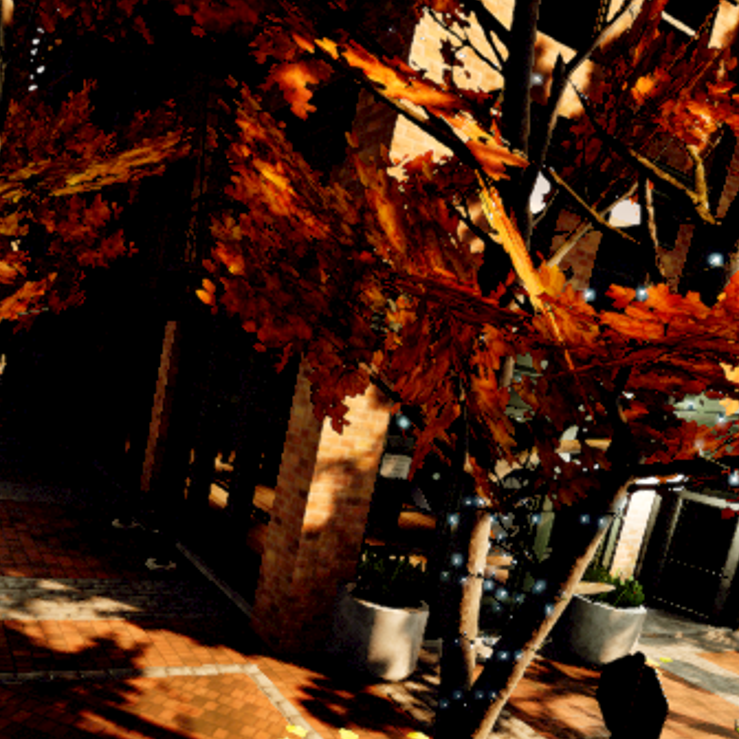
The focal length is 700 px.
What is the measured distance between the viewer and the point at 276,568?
7791 mm

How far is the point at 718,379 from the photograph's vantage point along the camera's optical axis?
3.07 meters

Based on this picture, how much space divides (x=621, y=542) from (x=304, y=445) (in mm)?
5447

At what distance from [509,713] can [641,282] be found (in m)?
5.95

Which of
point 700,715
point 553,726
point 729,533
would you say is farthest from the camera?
point 729,533

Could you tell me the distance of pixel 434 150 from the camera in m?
7.81

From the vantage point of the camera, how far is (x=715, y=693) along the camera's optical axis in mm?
9513

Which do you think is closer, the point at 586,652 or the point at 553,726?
the point at 553,726

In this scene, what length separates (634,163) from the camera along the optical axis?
191 inches

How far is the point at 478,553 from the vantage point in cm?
492

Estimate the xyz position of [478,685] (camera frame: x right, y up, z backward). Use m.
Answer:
(0.73, -2.15, -4.65)

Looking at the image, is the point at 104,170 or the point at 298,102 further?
the point at 104,170

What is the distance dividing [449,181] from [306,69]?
2.39m

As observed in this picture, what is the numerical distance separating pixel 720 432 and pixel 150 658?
213 inches

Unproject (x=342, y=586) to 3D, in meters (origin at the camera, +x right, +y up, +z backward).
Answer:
(-0.32, -2.45, -7.67)

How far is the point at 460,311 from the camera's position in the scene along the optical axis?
320 centimetres

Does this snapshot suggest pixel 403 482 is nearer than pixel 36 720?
No

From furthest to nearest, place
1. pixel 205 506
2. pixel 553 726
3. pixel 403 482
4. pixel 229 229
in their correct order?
pixel 403 482 → pixel 205 506 → pixel 553 726 → pixel 229 229

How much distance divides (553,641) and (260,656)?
178 inches

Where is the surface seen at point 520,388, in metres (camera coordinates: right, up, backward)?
(0.76, -0.13, -3.87)

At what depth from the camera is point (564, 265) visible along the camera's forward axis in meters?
9.40

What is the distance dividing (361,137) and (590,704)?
6886 mm

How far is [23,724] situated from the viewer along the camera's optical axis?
4930mm
